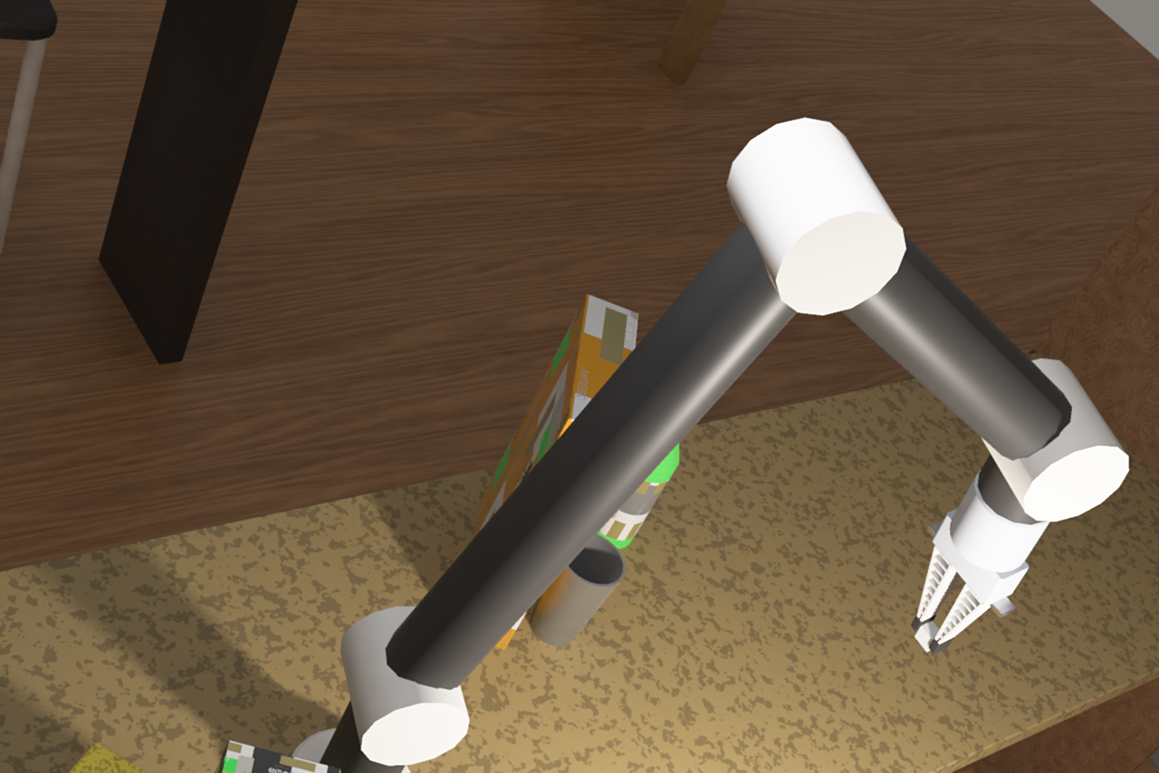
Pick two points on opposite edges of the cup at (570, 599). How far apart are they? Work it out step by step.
Real span ≈ 12.5 cm
Endpoints: (539, 638), (615, 546)
Span in the image = √((615 - 539)² + (638 - 546)²) = 119 px
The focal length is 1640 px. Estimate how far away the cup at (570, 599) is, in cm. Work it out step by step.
Depth = focal length · real span / span in the image = 1640 · 12.5 / 119 = 172.3 cm
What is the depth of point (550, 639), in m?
1.687
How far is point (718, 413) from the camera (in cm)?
317.1
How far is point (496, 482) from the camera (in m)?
1.734
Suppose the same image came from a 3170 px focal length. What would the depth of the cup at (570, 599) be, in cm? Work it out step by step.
Depth = focal length · real span / span in the image = 3170 · 12.5 / 119 = 333.0 cm
